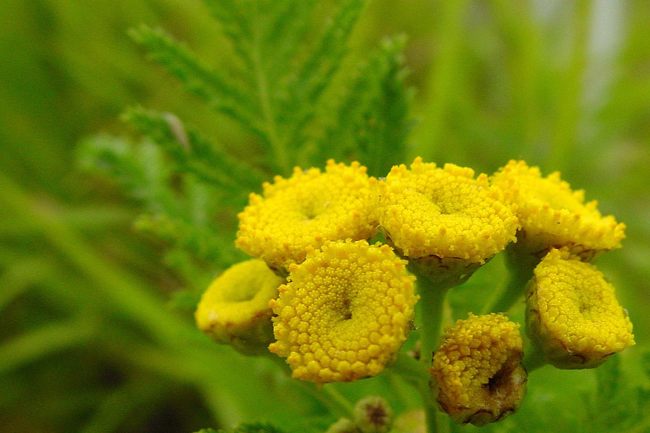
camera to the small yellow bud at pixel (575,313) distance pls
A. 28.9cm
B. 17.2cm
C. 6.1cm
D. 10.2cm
C.
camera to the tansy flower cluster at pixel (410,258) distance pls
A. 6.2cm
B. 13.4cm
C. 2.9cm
A.
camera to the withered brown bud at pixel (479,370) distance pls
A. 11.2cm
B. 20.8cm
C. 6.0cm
C.
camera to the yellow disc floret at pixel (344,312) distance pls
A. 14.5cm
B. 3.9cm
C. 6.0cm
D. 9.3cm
C.
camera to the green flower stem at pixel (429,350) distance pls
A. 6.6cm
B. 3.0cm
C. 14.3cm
A.
